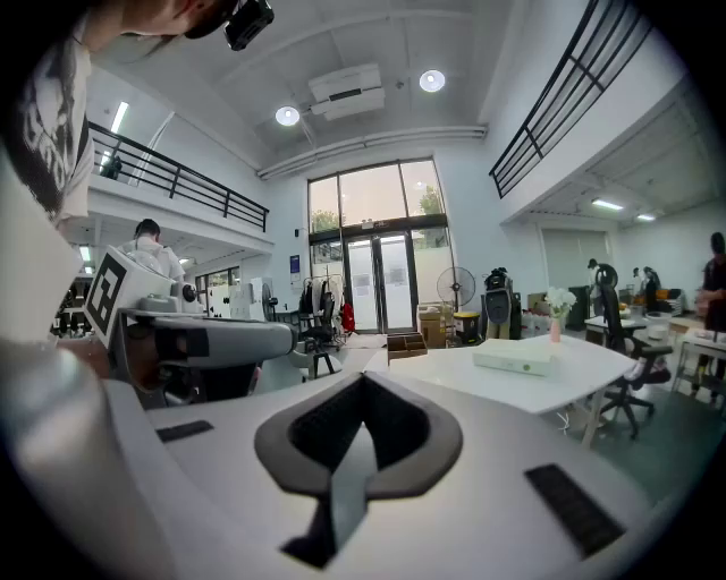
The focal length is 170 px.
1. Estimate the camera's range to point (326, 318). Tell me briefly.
I'd estimate 2.91 metres.
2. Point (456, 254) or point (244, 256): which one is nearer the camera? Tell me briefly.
The nearer one is point (456, 254).
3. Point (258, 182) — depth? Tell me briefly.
Close to 4.02 metres.
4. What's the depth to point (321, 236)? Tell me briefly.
Close to 4.25 metres.
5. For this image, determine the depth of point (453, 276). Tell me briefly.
Roughly 3.40 metres from the viewpoint.
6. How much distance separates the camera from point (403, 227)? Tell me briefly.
Looks like 3.84 metres.
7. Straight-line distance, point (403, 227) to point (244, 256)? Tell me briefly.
They're about 4.56 metres apart.
